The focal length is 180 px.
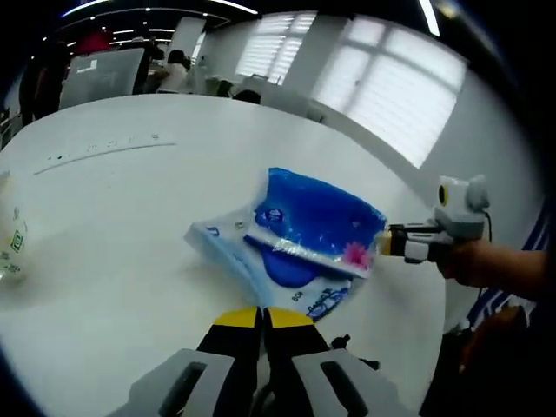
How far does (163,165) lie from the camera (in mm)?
214

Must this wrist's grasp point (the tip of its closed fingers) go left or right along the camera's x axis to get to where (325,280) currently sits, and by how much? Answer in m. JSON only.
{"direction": "right", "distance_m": 0.047}

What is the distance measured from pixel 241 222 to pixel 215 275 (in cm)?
5.3

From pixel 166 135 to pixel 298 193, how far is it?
26.6 cm

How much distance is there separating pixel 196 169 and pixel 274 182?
110 millimetres

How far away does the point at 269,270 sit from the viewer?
13.9cm

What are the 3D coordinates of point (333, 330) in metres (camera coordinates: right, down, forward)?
(0.052, 0.103, 0.137)

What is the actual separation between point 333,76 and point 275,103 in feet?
2.640

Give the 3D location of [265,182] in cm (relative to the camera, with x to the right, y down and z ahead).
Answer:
(-1.4, -4.8, 25.5)

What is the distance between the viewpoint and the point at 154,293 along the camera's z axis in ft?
0.372

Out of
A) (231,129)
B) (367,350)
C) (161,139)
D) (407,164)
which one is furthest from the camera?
(407,164)

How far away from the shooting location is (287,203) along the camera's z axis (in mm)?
195

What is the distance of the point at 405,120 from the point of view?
49.55 inches

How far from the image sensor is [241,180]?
0.242 meters

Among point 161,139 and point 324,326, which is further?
point 161,139

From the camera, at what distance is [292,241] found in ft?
0.523

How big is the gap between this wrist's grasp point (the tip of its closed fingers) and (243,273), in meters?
0.023

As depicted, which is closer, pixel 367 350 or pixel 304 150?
pixel 367 350

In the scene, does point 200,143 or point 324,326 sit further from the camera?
point 200,143

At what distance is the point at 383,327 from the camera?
0.151m

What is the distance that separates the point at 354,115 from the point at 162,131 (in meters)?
1.992

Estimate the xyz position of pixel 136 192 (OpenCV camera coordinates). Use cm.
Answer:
(-16.1, -2.8, 16.9)

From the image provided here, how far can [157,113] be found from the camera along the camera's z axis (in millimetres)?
332

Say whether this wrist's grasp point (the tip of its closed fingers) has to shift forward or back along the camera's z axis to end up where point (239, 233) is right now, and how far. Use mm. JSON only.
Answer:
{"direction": "forward", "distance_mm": 30}

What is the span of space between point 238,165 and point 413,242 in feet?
0.841

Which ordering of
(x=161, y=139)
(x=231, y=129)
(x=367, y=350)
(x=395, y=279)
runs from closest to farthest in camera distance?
(x=367, y=350)
(x=395, y=279)
(x=161, y=139)
(x=231, y=129)

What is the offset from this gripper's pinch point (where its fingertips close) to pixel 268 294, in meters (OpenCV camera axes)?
(-0.003, 0.007, 0.003)
